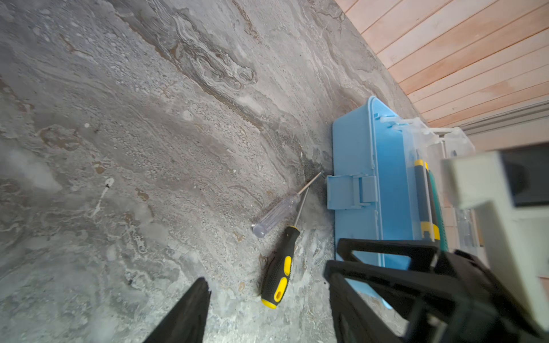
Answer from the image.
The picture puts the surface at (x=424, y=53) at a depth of 51.6 cm.
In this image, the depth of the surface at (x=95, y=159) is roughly 14.9 cm.
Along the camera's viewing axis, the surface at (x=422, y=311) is 11.7 cm out.
